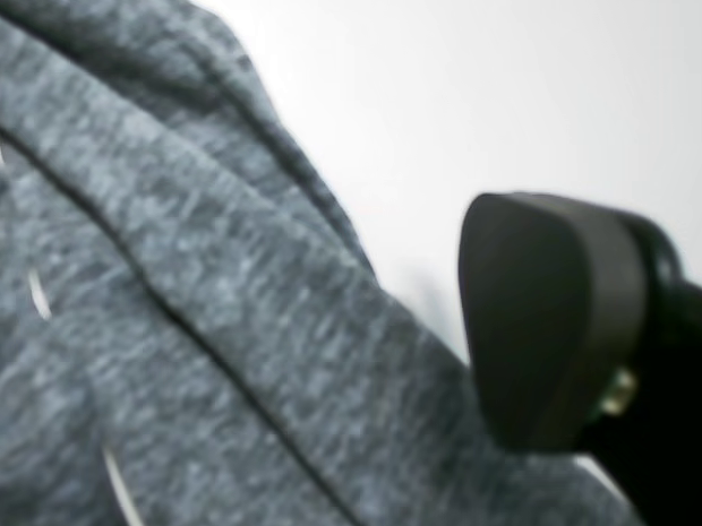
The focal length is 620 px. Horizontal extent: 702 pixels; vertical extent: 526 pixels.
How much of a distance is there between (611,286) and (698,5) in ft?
0.433

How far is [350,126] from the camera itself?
123 millimetres

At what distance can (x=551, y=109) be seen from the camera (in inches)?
5.63

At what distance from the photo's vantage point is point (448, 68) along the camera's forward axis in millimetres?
135

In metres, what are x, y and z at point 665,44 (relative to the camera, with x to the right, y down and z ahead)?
(0.072, -0.051, 0.161)

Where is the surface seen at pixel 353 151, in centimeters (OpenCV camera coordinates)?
(0.0, -2.2, 12.2)

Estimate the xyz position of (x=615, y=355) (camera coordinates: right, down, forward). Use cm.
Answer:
(2.7, 1.0, 7.1)

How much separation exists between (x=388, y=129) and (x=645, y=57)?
0.070 m

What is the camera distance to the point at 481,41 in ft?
0.458

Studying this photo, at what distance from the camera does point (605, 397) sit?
74mm

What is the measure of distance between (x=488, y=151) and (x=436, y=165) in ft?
0.043

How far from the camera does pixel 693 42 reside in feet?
0.541

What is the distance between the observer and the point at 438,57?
0.134m

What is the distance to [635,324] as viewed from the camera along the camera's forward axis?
0.229 feet

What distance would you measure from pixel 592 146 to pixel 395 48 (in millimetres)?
48

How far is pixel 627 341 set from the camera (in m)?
0.070
